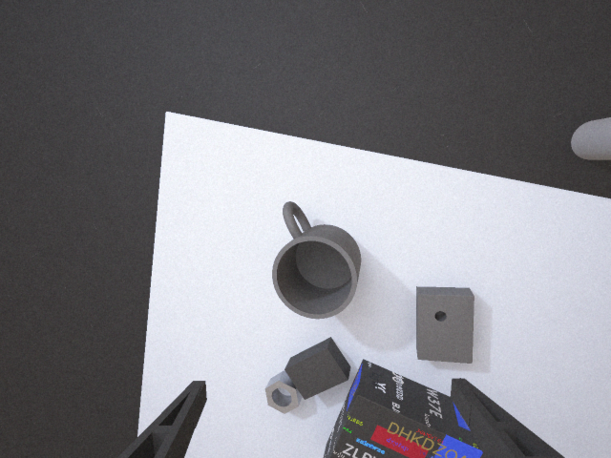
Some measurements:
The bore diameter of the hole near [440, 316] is 11 millimetres.
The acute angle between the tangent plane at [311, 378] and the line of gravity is 90°.
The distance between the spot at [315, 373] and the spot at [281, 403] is 70 millimetres.
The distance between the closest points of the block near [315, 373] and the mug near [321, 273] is 54 millimetres.
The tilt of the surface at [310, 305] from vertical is 1°.
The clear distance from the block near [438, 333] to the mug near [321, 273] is 60 millimetres.
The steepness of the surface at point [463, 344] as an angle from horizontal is 0°.
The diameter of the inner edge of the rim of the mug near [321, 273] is 71 millimetres.
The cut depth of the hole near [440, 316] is 15 millimetres.
